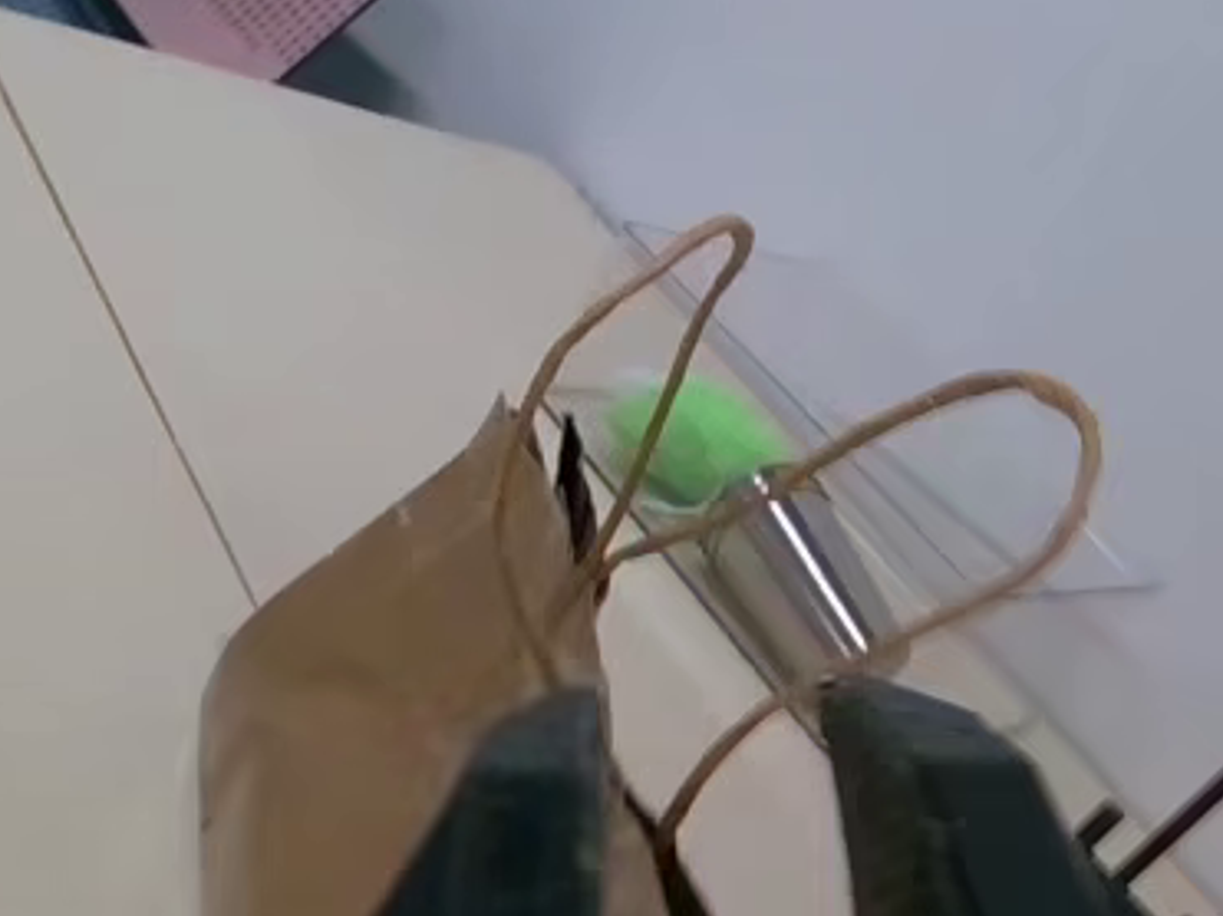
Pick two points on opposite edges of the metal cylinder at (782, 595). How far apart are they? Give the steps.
Actual size ≈ 5.3 cm
Opposite edges: (741, 618), (856, 554)
Size in the image = √((856 − 741)² + (618 − 554)²) = 132 px
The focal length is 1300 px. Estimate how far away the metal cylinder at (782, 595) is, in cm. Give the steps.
Depth = focal length × actual size ÷ size in the image = 1300 × 5.3 ÷ 132 = 52.2 cm
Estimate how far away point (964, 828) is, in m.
0.075
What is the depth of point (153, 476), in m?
0.420
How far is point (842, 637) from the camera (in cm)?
50.5
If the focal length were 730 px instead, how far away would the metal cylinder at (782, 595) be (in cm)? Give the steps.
Depth = focal length × actual size ÷ size in the image = 730 × 5.3 ÷ 132 = 29.3 cm
